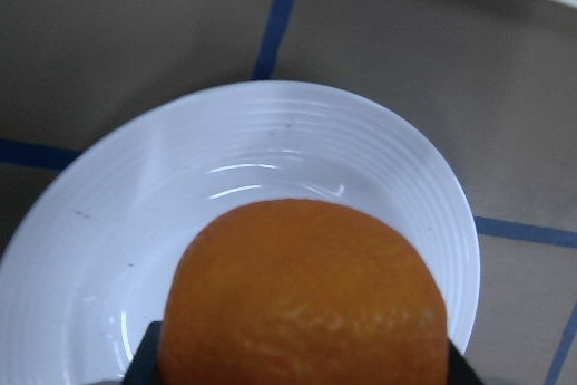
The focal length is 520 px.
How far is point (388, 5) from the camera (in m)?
0.24
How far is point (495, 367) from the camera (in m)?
0.32
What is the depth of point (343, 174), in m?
0.23
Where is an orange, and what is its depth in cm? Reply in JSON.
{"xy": [305, 316], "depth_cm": 12.0}
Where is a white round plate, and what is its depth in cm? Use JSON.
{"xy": [82, 280], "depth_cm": 20.7}
